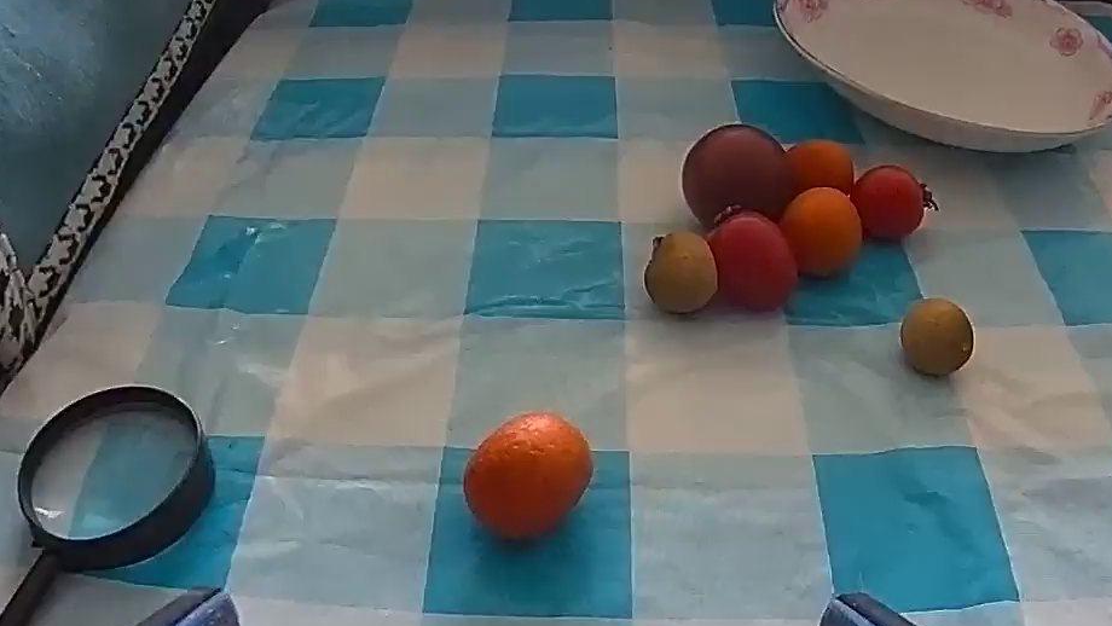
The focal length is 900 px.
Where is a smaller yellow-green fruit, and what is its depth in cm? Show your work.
Pixel: (678, 277)
Endpoints: (681, 231), (681, 313)
Size in the image = 313 - 231 = 82 px
Actual size ~ 2.8 cm
Distance = focal length * actual size / size in the image = 900 * 2.8 / 82 = 30.7 cm
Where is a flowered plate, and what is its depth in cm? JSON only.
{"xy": [954, 53], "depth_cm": 40.9}
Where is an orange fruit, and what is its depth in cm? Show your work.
Pixel: (820, 222)
Endpoints: (806, 191), (840, 270)
Size in the image = sqrt((840 - 806)**2 + (270 - 191)**2) = 86 px
Actual size ~ 3.1 cm
Distance = focal length * actual size / size in the image = 900 * 3.1 / 86 = 32.4 cm
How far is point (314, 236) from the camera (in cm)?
34.1
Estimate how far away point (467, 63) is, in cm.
42.8
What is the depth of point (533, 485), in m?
0.232
